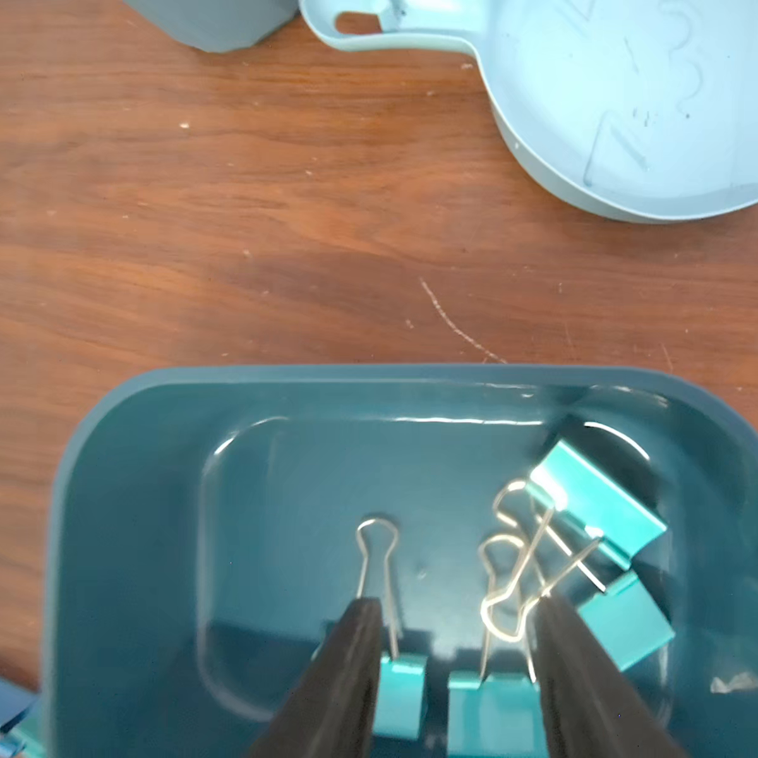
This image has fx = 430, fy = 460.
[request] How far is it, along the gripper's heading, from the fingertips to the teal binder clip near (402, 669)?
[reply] About 5.0cm
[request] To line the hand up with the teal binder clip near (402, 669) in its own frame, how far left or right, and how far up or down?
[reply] 1.4cm to the left / 9.9cm down
